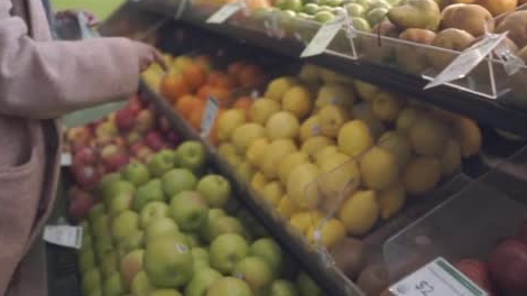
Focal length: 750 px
The green apple @ (168, 260) is roughly 0.084 m across.
Of the white price tag @ (468, 61) and the green pear @ (415, 14), the lower depth value goes to the white price tag.
At its longest, the white price tag @ (468, 61) measures roughly 0.117 m.
Looking through the camera, the green apple @ (168, 260) is about 1.260 m away.
